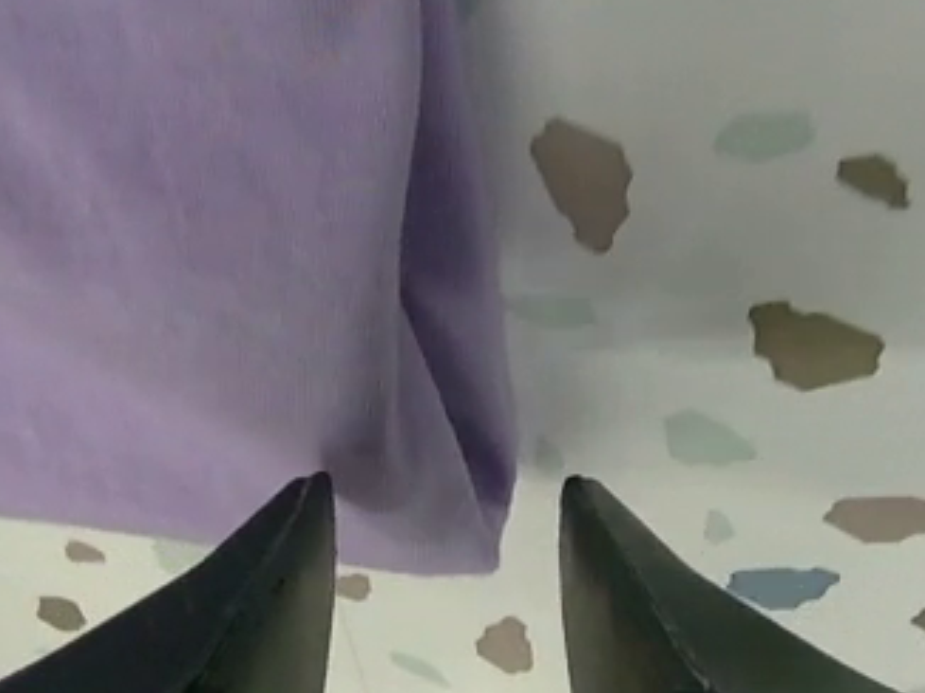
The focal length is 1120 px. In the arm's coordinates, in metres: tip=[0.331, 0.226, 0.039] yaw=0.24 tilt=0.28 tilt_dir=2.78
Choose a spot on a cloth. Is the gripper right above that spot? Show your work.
Cloth: pixel (7, 146)
Spot straight below the gripper: (467, 425)
Offset right in the picture ~ -0.059 m
Offset up in the picture ~ 0.039 m
Picture right, in the arm's axes = (cos(yaw), sin(yaw)) = (cos(0.24), sin(0.24)) = (0.971, 0.238)
Picture up, in the arm's axes = (-sin(yaw), cos(yaw)) = (-0.238, 0.971)
Move = offset right * picture right + offset up * picture up = -0.059 * (0.971, 0.238) + 0.039 * (-0.238, 0.971) = (-0.067, 0.024) m
New position = tip + move = (0.331, 0.226) + (-0.067, 0.024) = (0.264, 0.250) m
Length of the move = sqrt((-0.067)**2 + 0.024**2) = 0.071 m
Lined up (within 0.02 m)? 0.071 >= 0.02, so no
